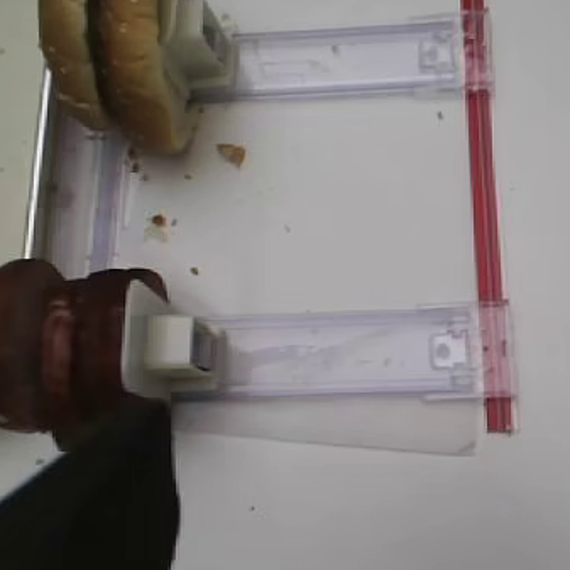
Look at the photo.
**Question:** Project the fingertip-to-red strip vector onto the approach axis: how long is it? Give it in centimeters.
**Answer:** 25.8 cm

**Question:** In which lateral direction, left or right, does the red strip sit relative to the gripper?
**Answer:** Right

